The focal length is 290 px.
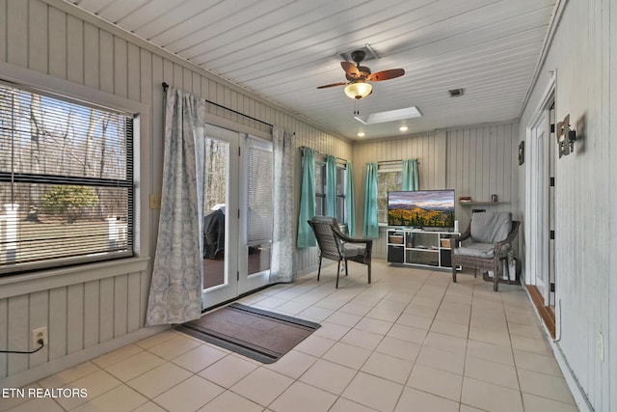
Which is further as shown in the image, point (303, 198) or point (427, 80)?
point (303, 198)

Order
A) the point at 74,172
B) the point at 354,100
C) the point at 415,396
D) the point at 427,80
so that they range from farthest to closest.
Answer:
the point at 354,100, the point at 427,80, the point at 74,172, the point at 415,396

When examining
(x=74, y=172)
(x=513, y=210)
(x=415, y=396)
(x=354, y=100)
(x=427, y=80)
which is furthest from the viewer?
(x=513, y=210)

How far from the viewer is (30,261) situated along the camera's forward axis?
6.17ft

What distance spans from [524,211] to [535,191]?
16.6 inches

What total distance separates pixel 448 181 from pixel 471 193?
432 mm

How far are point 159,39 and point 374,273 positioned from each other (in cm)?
417

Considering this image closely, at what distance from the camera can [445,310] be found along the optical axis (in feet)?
10.2

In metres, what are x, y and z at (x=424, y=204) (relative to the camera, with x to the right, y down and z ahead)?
(2.04, -0.03, 5.02)

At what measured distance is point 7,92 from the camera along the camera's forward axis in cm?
177

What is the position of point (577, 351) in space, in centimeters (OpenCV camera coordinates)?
(157, 85, 167)

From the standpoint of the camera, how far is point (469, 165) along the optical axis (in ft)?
16.5

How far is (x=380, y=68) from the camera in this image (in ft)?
9.52

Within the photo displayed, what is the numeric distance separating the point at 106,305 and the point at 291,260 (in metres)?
2.31

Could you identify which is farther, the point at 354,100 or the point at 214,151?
the point at 354,100

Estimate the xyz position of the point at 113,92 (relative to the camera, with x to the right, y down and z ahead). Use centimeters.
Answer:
(-154, -90, 225)

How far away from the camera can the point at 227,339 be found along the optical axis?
2.46 metres

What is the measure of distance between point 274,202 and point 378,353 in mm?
2343

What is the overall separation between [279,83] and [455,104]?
2447 millimetres

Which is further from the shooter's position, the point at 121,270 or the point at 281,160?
the point at 281,160

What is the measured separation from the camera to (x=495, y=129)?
15.8 feet

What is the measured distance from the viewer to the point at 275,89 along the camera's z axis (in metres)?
3.48

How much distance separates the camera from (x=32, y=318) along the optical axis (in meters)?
1.87
